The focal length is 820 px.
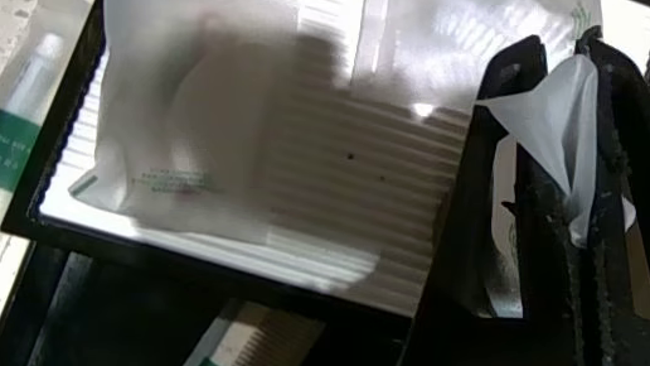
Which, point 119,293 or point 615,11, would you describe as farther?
point 119,293

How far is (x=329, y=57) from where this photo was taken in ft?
1.016

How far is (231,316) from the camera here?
0.350 metres

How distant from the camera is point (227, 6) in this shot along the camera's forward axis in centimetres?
30.4

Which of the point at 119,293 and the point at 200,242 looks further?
the point at 119,293

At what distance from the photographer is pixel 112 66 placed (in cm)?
30.1

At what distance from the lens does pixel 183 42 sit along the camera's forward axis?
0.984ft

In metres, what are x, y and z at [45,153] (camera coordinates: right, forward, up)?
(-0.094, 0.308, 0.011)

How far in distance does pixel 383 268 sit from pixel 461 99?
0.068m

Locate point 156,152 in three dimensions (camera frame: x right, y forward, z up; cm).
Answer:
(-5.5, 29.6, 1.1)

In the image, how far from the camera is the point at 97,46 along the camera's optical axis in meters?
0.311

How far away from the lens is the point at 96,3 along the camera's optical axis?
0.311 metres

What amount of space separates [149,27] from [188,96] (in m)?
0.028

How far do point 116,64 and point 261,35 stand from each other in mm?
50

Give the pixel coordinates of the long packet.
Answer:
(558,128)

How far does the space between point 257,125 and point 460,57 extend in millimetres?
77

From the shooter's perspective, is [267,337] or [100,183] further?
[267,337]

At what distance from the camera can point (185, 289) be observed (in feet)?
1.162
